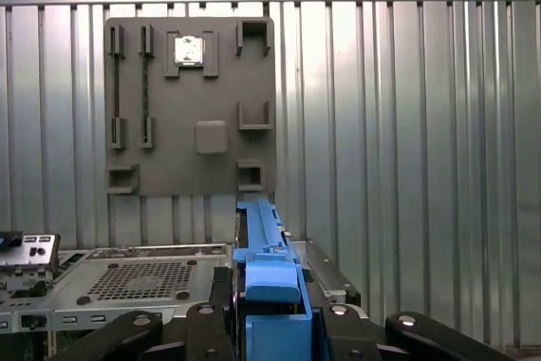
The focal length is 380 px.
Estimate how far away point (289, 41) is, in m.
0.47
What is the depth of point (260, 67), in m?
0.46
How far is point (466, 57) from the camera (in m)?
0.48
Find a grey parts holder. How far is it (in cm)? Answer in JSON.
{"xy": [189, 85], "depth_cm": 45.6}
